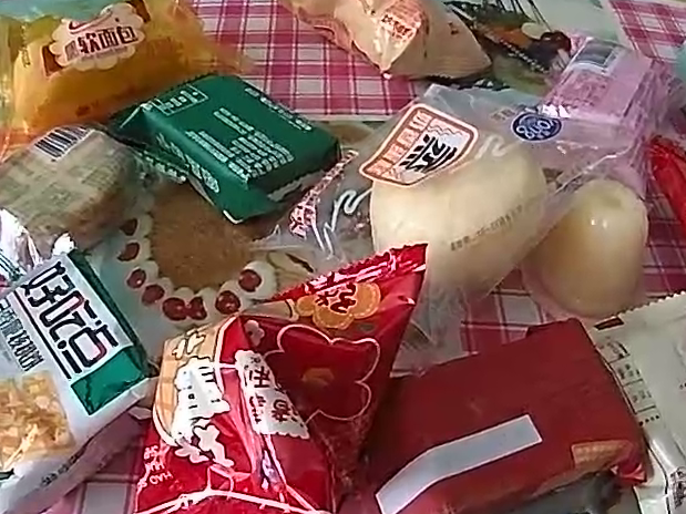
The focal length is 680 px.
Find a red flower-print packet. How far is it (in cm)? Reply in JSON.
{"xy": [272, 418], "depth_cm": 13.5}
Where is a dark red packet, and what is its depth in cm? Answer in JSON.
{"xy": [494, 439], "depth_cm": 15.7}
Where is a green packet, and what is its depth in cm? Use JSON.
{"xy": [241, 143], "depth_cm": 22.6}
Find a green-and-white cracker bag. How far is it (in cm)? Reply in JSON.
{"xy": [48, 381], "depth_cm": 17.3}
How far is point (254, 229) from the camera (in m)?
0.235
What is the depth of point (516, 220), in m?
0.174
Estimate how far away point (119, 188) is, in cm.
22.9
